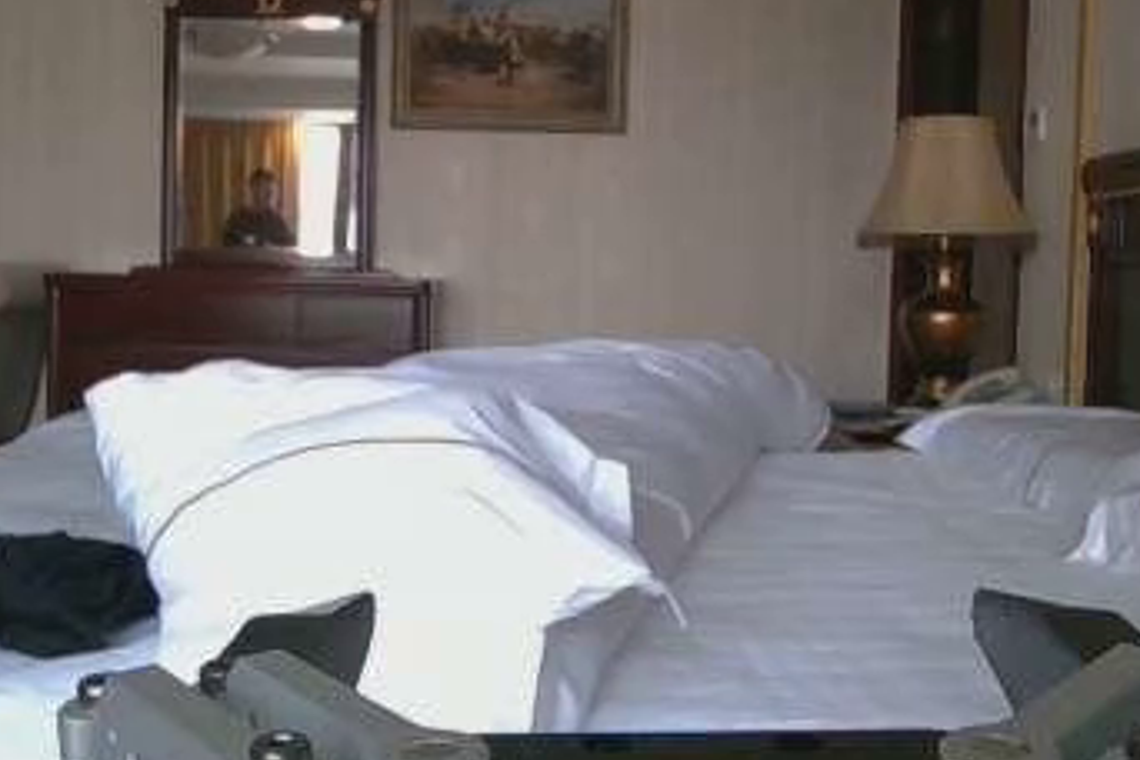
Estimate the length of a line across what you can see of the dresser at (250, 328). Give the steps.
Physical size: about 111.3 cm
Edges: (52, 345), (428, 314)
Size in pixels = sqrt((428 - 52)^2 + (345 - 314)^2) = 377 px
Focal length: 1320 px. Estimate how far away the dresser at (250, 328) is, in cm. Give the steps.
Depth = focal length * physical size / size in pixels = 1320 * 111.3 / 377 = 389.7 cm
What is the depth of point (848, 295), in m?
4.48
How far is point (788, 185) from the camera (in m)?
4.45
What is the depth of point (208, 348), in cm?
392.5
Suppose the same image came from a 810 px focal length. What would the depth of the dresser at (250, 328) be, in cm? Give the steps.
Depth = focal length * physical size / size in pixels = 810 * 111.3 / 377 = 239.1 cm
